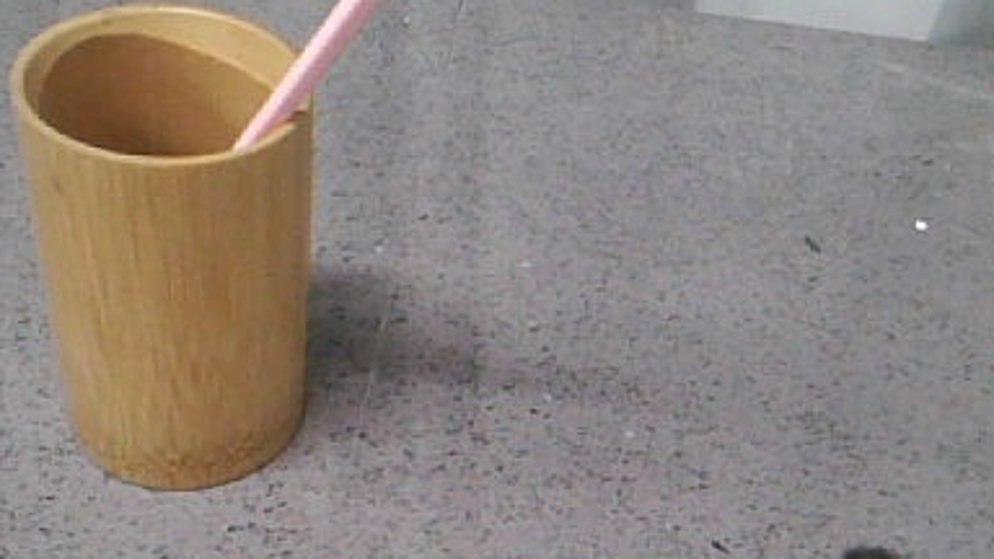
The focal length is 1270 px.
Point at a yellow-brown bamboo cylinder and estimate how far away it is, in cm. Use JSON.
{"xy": [169, 236], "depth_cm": 33.3}
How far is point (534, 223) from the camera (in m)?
0.528
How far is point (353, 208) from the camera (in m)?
0.526
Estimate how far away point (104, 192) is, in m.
0.325
